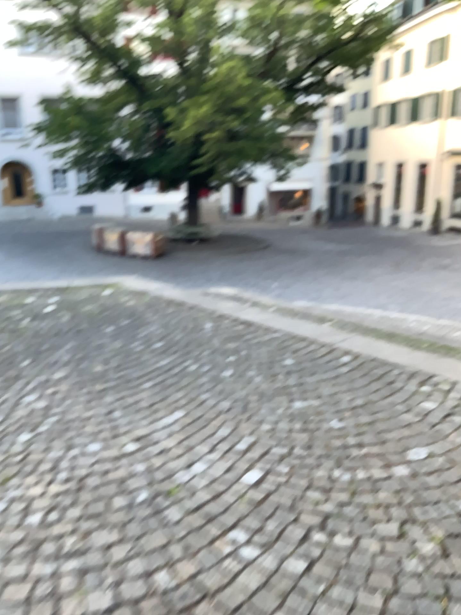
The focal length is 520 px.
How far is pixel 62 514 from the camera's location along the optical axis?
203 cm

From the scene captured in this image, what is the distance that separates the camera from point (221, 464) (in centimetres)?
236

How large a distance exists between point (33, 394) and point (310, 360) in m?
1.81

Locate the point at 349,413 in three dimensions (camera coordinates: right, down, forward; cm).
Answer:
(64, 57, 281)

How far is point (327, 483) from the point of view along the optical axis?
2.18 m

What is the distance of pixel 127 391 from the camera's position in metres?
3.19

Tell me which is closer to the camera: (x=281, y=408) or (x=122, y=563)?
(x=122, y=563)

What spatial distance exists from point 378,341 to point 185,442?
194 cm

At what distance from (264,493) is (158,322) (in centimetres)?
259

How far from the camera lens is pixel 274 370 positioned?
3.45m

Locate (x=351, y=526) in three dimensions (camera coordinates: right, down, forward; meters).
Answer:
(0.44, 0.80, 1.91)

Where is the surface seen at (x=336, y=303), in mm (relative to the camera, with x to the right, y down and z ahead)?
(941, -39, 4599)

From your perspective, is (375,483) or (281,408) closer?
(375,483)

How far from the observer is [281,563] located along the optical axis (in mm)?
1727

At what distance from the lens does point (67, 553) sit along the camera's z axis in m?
1.81

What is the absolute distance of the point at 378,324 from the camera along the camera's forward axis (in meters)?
4.24

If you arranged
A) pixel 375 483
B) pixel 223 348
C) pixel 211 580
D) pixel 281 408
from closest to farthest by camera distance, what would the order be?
pixel 211 580 → pixel 375 483 → pixel 281 408 → pixel 223 348

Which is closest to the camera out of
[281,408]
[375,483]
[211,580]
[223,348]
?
[211,580]

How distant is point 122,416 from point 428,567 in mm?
1722

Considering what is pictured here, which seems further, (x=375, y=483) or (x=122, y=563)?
(x=375, y=483)

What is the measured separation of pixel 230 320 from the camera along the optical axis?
15.0 ft

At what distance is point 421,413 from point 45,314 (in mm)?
3356

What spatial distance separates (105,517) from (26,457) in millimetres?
706
